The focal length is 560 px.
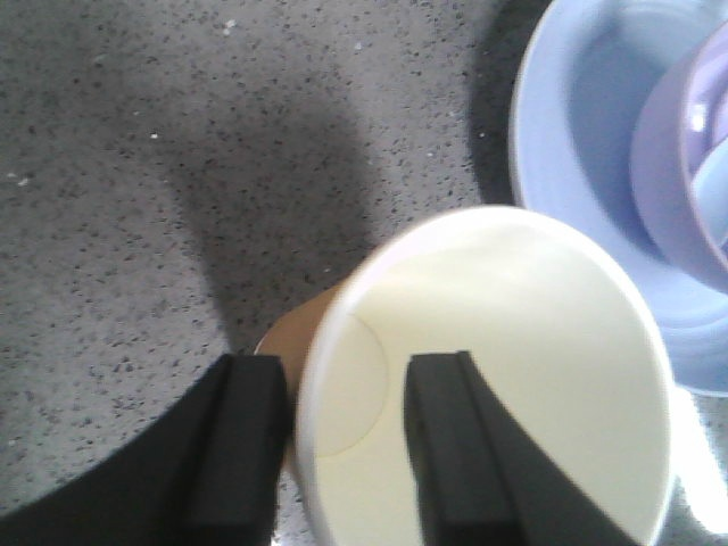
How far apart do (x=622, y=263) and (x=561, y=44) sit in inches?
4.35

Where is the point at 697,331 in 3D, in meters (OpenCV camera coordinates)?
(0.174, 0.041, 0.286)

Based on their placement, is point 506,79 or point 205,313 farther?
point 506,79

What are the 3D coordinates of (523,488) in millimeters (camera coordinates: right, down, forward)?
(21, 30, 71)

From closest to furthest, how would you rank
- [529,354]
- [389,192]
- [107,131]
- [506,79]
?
1. [529,354]
2. [107,131]
3. [389,192]
4. [506,79]

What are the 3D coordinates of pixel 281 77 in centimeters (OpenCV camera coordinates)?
(-3.1, -7.7, 25.1)

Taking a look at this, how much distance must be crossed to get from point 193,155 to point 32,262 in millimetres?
73

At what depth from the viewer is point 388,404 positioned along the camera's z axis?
0.734ft

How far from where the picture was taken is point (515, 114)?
0.24 metres

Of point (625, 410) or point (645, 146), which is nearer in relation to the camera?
point (625, 410)

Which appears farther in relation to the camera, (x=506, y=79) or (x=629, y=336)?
(x=506, y=79)

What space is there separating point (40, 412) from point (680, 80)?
282 mm

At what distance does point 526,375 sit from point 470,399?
86mm

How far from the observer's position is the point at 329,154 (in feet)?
0.83

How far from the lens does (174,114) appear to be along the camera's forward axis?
23.6 centimetres

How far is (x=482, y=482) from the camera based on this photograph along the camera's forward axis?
7.2 cm

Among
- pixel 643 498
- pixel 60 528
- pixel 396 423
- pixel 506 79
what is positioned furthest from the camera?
pixel 506 79

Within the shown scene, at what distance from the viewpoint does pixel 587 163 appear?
278 millimetres

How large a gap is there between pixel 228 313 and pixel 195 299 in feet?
0.05

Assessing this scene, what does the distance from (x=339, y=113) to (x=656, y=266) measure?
0.580 ft

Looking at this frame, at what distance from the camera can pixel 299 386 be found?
0.10m

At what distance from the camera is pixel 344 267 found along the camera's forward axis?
248mm

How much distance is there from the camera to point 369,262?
102mm
